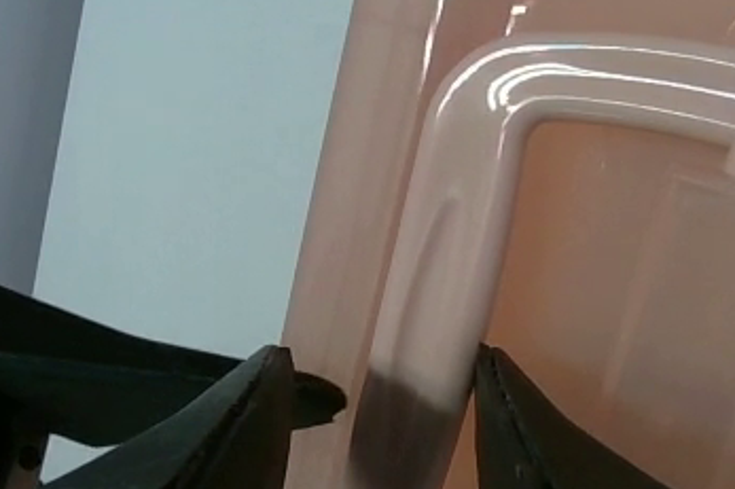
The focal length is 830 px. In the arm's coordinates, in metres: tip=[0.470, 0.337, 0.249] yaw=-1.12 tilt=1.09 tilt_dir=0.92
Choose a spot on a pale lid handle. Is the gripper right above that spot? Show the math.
Pale lid handle: pixel (439, 263)
Spot straight below the gripper: (405, 363)
Gap right in the image ≈ 0.007 m
Gap up in the image ≈ 0.019 m
Image right, in the arm's axes = (cos(yaw), sin(yaw)) = (cos(-1.12), sin(-1.12)) = (0.436, -0.900)
Image up, in the arm's axes = (-sin(yaw), cos(yaw)) = (0.900, 0.436)
Move = gap right × image right + gap up × image up = 0.007 × (0.436, -0.900) + 0.019 × (0.900, 0.436) = (0.020, 0.002) m
New position = tip + move = (0.470, 0.337) + (0.020, 0.002) = (0.490, 0.339) m
Distance to move = √(0.020² + 0.002²) = 0.02010 m
Lined up (within 0.02 m)? 0.02010 ≥ 0.02, so no
